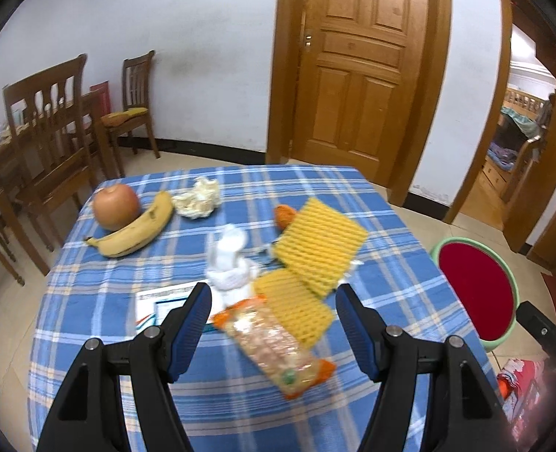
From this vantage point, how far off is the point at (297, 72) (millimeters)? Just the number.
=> 1260
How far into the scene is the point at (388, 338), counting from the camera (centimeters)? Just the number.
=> 6.9
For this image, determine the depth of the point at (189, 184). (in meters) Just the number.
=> 0.371
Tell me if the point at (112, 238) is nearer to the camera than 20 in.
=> yes
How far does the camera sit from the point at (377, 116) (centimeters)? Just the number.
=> 126.7
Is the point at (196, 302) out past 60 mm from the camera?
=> yes
